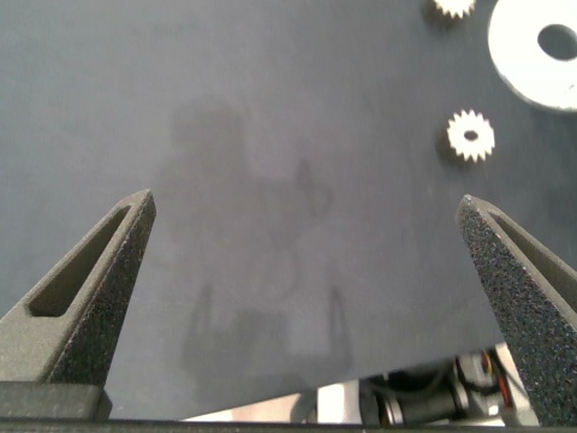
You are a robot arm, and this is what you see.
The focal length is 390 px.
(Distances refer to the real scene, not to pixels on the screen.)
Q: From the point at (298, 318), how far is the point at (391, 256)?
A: 9.7 cm
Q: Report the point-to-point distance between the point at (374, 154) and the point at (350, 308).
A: 14.0 cm
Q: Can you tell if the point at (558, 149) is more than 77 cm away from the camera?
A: nope
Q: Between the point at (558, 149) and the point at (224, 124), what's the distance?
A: 31.8 cm
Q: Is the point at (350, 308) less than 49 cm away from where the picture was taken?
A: yep
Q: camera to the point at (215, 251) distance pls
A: 33.1 cm
